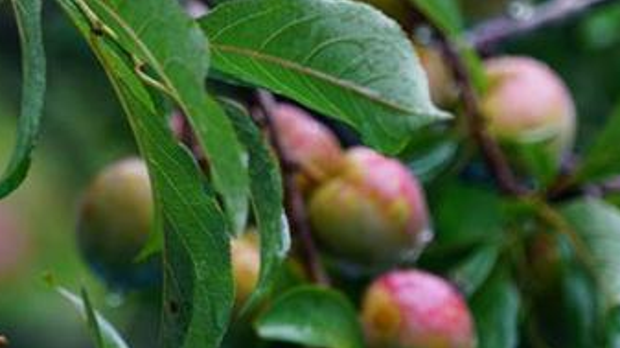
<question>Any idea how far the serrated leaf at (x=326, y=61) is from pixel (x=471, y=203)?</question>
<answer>around 20.6cm</answer>
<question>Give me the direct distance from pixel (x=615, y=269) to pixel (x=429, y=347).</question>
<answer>around 7.6cm</answer>
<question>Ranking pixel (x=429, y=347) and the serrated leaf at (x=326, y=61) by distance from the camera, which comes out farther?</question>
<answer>pixel (x=429, y=347)</answer>
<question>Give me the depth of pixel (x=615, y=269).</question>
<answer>around 86.2cm</answer>
